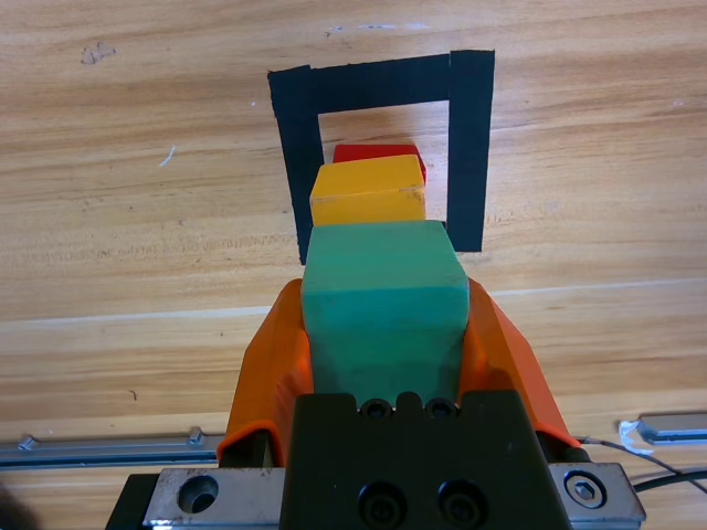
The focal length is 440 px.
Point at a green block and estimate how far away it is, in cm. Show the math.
Pixel: (387, 284)
Endpoints: (304, 316), (468, 309)
Span in the image = √((468 - 304)² + (316 - 309)²) = 164 px
True span ≈ 4.2 cm
Distance from the camera = focal length × true span / span in the image = 440 × 4.2 / 164 = 11.3 cm
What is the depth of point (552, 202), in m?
0.227
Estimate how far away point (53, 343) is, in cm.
28.5
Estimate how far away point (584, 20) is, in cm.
18.4
